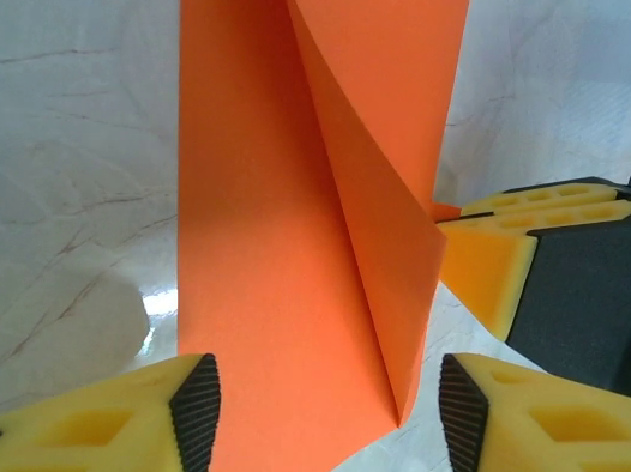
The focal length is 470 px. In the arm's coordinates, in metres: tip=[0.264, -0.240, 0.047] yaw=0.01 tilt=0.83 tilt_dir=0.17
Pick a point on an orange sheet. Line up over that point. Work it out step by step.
Orange sheet: pixel (324, 14)
Going straight down, the gripper lands at: (232, 318)
Error right in the picture ≈ 0.031 m
Error up in the picture ≈ 0.069 m
Picture right, in the arm's axes = (cos(yaw), sin(yaw)) = (cos(0.01), sin(0.01)) = (1.000, 0.010)
Picture up, in the arm's axes = (-sin(yaw), cos(yaw)) = (-0.010, 1.000)
Move = error right × picture right + error up × picture up = 0.031 × (1.000, 0.010) + 0.069 × (-0.010, 1.000) = (0.030, 0.069) m
Target = tip + move = (0.264, -0.240) + (0.030, 0.069) = (0.294, -0.171) m
Distance to move = √(0.030² + 0.069²) = 0.075 m
Lined up to begin with (within 0.02 m)? 0.075 ≥ 0.02, so no
